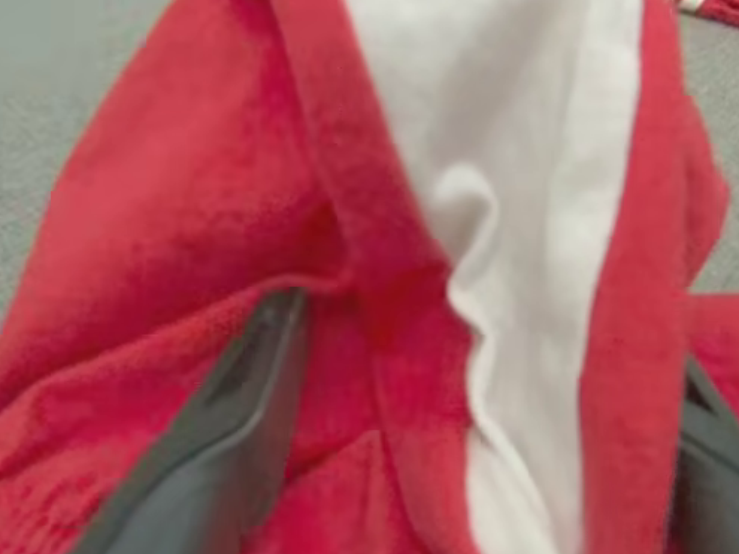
(1) Camera-wise, point (x=166, y=257) or point (x=663, y=508), which is closer? Answer in a sentence.
Solution: Point (x=663, y=508) is closer.
(2) What distance is there between point (x=556, y=182) and point (x=469, y=285)? Tell me briefly.
Solution: ~0.6 in
(3) Checking: how far is point (x=267, y=550) from my camera right now? Answer in a sentence.
Solution: It's 3.4 in away.
(4) what is distance of point (x=556, y=182) to the camera
Tell me briefly.
Solution: Somewhere near 3.1 in.
(5) Please report the distance between the lens and point (x=417, y=257). Answer in a sentence.
Solution: It's 3.5 in away.
(6) Depth of point (x=469, y=285) from the viewer? Tell me briefly.
Solution: About 3.4 in.
(7) how far away is point (x=603, y=157) from the camera in this shot
Tell me briefly.
Solution: Somewhere near 3.0 in.
